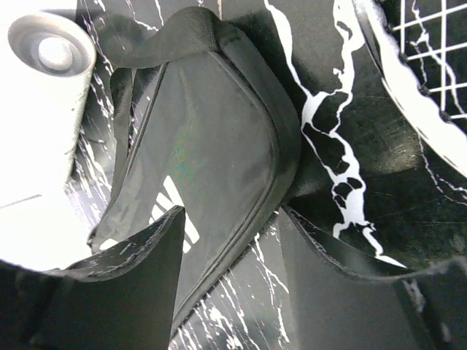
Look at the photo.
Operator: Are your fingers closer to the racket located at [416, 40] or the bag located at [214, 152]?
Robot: the bag
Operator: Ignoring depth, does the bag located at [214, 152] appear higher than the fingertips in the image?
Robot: yes
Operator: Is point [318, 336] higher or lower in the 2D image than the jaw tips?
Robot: lower
